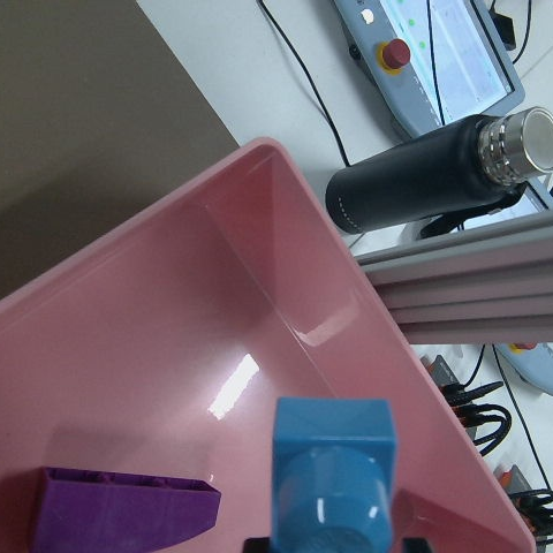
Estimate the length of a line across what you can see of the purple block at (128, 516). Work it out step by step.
True size ≈ 9.6 cm
Opposite edges: (37, 509), (215, 523)
Apparent size = sqrt((215 - 37)^2 + (523 - 509)^2) = 179 px
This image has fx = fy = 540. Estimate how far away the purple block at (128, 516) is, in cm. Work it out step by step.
Distance = focal length * true size / apparent size = 540 * 9.6 / 179 = 29.0 cm
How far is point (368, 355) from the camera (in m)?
0.340
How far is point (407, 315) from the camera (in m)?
0.334
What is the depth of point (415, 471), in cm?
39.1
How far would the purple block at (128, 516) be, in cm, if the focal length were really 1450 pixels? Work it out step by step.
Distance = focal length * true size / apparent size = 1450 * 9.6 / 179 = 77.8 cm
